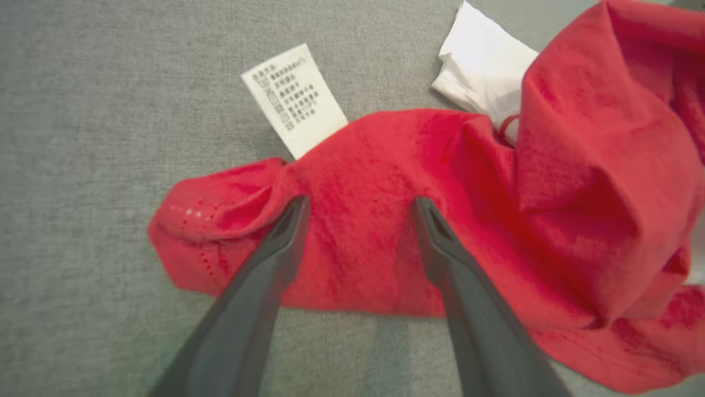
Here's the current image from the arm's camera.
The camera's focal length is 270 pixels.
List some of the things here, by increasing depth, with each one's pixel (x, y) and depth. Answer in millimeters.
- red cloth garment: [584, 227]; 94 mm
- white tissue: [494, 101]; 151 mm

